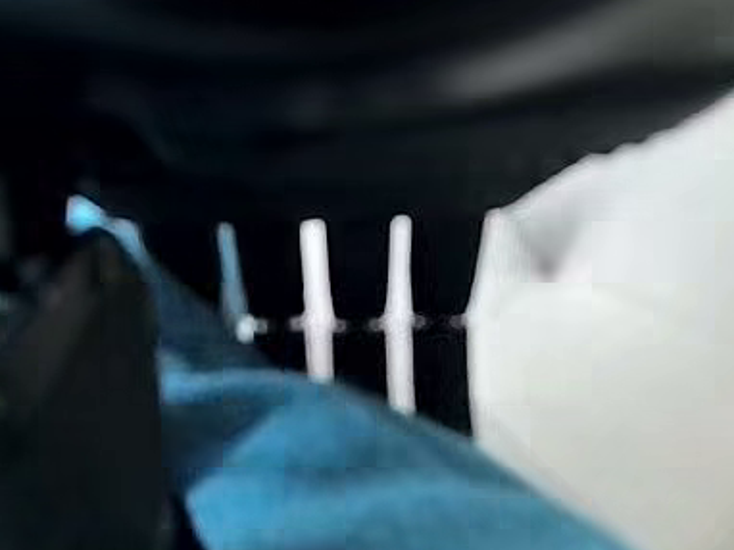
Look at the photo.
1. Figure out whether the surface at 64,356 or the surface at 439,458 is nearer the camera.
the surface at 64,356
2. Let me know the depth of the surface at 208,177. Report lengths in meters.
about 0.067m
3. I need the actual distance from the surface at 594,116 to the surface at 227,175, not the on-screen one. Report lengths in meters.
about 0.040m
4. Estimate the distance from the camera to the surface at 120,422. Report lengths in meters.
about 0.061m
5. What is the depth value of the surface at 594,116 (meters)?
about 0.064m
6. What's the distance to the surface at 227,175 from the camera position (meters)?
about 0.066m
